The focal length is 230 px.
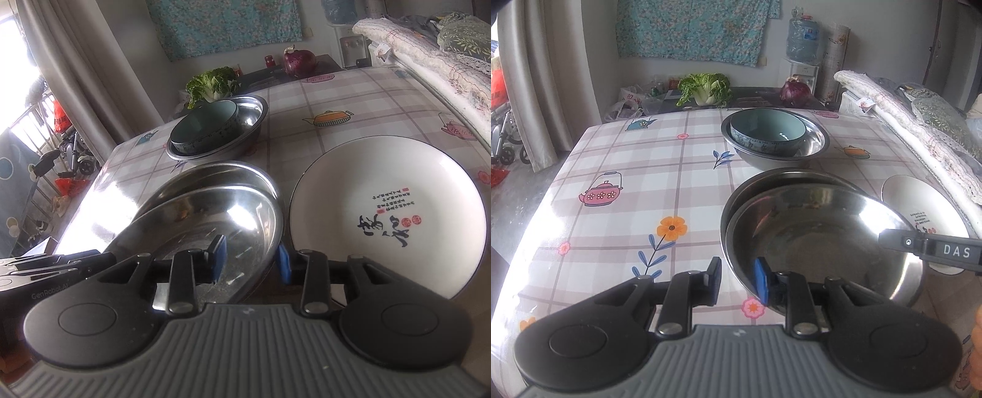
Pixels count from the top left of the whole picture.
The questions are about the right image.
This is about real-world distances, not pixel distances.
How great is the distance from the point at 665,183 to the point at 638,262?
0.126 m

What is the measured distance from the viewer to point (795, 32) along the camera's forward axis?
1375 mm

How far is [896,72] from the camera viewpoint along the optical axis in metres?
1.639

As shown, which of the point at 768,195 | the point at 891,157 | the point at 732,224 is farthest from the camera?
the point at 891,157

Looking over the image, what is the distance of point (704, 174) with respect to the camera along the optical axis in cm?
32.5

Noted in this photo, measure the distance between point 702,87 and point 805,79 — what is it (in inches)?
58.14

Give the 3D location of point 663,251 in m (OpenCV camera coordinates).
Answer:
(-0.081, 0.046, 0.235)

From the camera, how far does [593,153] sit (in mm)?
366

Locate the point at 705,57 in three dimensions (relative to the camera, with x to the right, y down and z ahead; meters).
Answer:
(-0.281, -1.297, 1.623)

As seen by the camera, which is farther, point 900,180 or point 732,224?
point 900,180

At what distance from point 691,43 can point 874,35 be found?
170.7 cm

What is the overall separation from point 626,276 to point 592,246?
2.62 inches

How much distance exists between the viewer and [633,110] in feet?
4.999

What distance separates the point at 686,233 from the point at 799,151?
0.192m

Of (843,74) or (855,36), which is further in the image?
(855,36)

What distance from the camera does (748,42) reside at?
5.126 feet

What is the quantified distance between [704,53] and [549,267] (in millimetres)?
1973

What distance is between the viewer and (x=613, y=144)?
38.5 cm

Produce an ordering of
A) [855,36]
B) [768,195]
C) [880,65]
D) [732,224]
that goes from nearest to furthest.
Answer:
[732,224] < [768,195] < [855,36] < [880,65]

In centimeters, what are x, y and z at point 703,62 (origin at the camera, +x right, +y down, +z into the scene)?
(-30.2, -126.1, 166.4)

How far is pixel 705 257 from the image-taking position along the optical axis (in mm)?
232

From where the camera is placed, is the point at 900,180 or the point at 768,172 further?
the point at 900,180

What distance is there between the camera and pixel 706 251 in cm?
23.6
